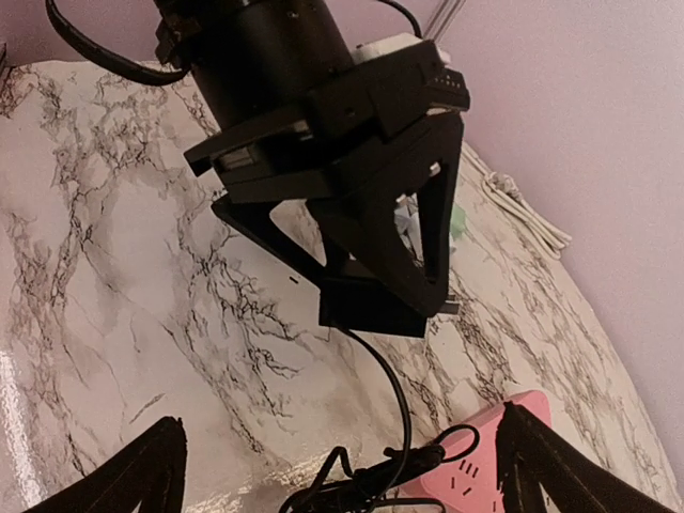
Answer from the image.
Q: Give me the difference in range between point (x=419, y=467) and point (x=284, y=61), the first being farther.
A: 6.7 centimeters
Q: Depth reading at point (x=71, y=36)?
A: 8.0 centimeters
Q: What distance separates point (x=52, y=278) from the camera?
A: 19.7 centimeters
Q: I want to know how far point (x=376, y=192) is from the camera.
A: 9.9 centimeters
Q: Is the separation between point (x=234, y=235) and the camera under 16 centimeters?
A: no
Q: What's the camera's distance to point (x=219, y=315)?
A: 23.9 centimeters
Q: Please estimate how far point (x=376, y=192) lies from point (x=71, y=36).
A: 10.8 centimeters
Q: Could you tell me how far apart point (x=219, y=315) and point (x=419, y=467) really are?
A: 15.7 centimeters
